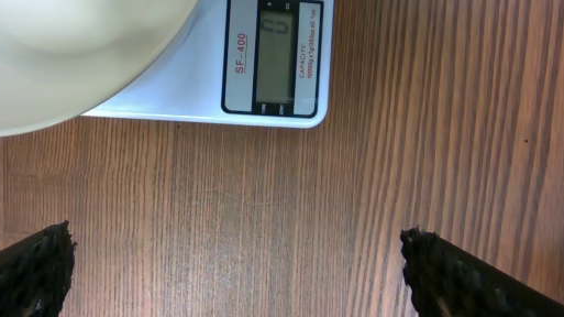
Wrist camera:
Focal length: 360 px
to get centred horizontally in the frame, the white bowl located at (44,4) needs to go right.
Which way the display moves to reach the white bowl located at (44,4), left or right in the image: left.
The way the white bowl located at (44,4) must go, vertically in the frame, to land at the scale located at (240,70) is down.
Carrying the white bowl located at (44,4) to the scale located at (240,70) means a horizontal move to the right in the frame.
Considering only the image's vertical axis, the way the scale located at (240,70) lies from the display is down.
